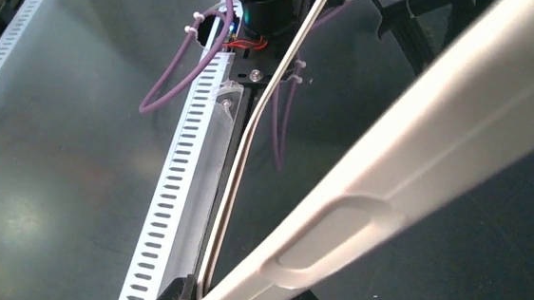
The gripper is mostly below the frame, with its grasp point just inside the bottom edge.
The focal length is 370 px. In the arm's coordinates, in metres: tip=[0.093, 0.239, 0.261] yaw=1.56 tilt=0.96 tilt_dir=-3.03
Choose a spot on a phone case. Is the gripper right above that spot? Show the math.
Phone case: at (458, 90)
Where the gripper would land: (236, 295)
Offset right in the picture: about 0.034 m
Offset up in the picture: about 0.007 m
Picture right, in the arm's axes = (cos(yaw), sin(yaw)) = (cos(1.56), sin(1.56)) = (0.011, 1.000)
Picture up, in the arm's axes = (-sin(yaw), cos(yaw)) = (-1.000, 0.011)
Move = offset right * picture right + offset up * picture up = 0.034 * (0.011, 1.000) + 0.007 * (-1.000, 0.011) = (-0.007, 0.034) m
New position = tip + move = (0.093, 0.239) + (-0.007, 0.034) = (0.086, 0.273) m
Distance to move = sqrt((-0.007)^2 + 0.034^2) = 0.035 m
Lined up (within 0.02 m)? 0.035 >= 0.02, so no
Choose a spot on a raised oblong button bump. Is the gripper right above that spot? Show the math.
Raised oblong button bump: at (334, 233)
Where the gripper would land: (236, 295)
Offset right in the picture: about 0.022 m
Offset up in the picture: about 0.000 m
Picture right, in the arm's axes = (cos(yaw), sin(yaw)) = (cos(1.56), sin(1.56)) = (0.011, 1.000)
Picture up, in the arm's axes = (-sin(yaw), cos(yaw)) = (-1.000, 0.011)
Move = offset right * picture right + offset up * picture up = 0.022 * (0.011, 1.000) + 0.000 * (-1.000, 0.011) = (0.000, 0.022) m
New position = tip + move = (0.093, 0.239) + (0.000, 0.022) = (0.093, 0.261) m
Distance to move = sqrt(0.000^2 + 0.022^2) = 0.022 m
Lined up (within 0.02 m)? 0.022 >= 0.02, so no
